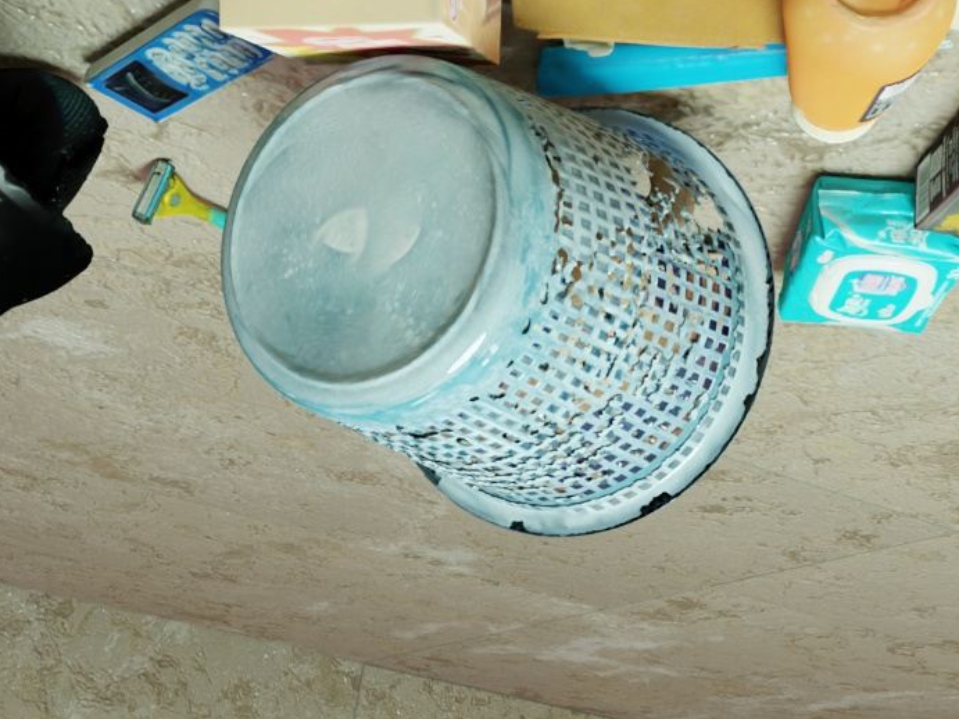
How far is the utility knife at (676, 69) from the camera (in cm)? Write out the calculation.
Edge pixels: (537, 72), (787, 61)
Actual span across the line of sight ≈ 12.2 cm
Span in the image = √((787 - 537)² + (72 - 61)²) = 250 px
Focal length ≈ 1270 px
Depth = focal length · actual span / span in the image = 1270 · 12.2 / 250 = 62.0 cm
